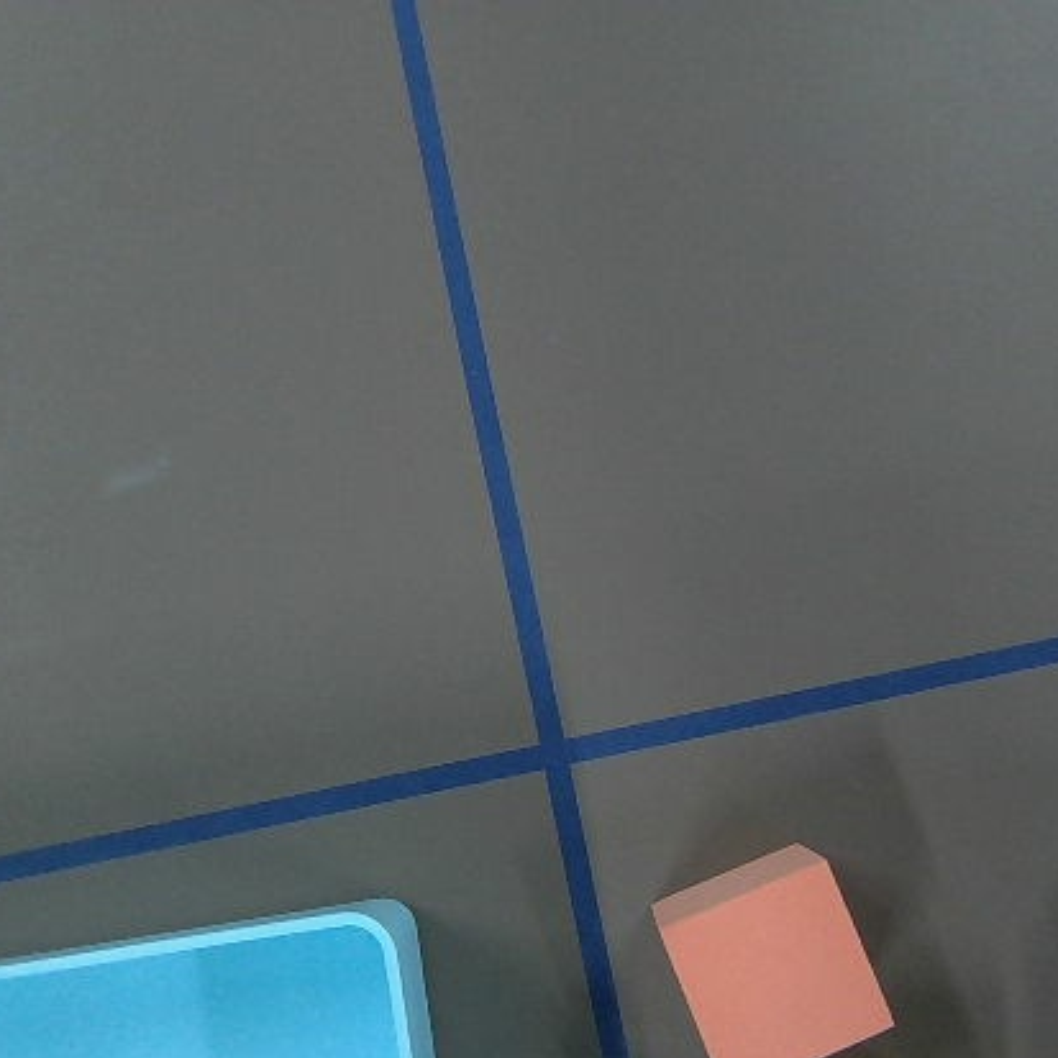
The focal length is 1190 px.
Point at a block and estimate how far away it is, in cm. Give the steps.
Location: (767, 949)
Edges: (688, 1001), (853, 932)
Size in pixels = √((853 − 688)² + (1001 − 932)²) = 179 px
True size ≈ 6.1 cm
Distance = focal length × true size ÷ size in pixels = 1190 × 6.1 ÷ 179 = 40.6 cm
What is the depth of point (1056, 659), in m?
0.471
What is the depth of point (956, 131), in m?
0.488
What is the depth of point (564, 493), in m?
0.476
